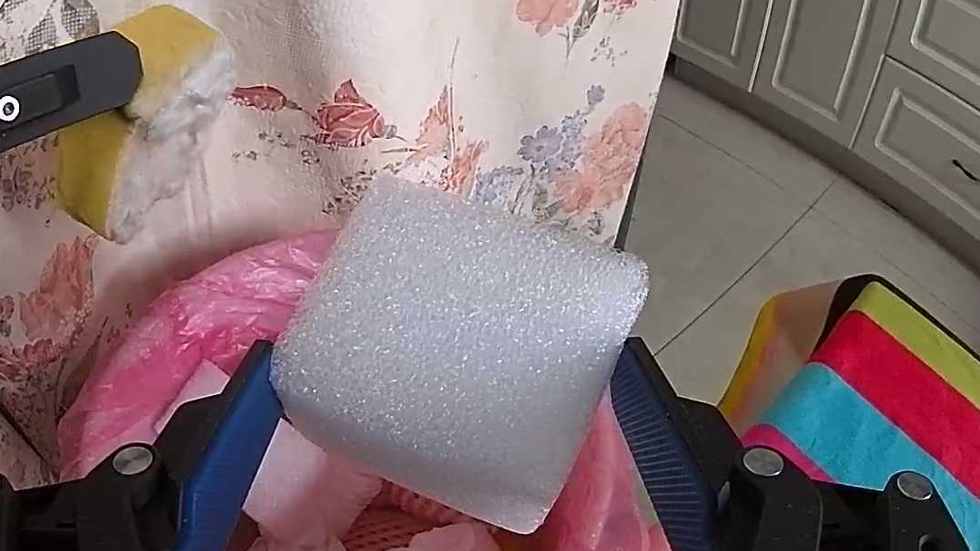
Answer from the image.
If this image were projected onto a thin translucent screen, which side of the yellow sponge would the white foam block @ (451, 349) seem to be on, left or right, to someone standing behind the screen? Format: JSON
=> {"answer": "left"}
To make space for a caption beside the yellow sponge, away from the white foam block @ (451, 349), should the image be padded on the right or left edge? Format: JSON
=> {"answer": "left"}
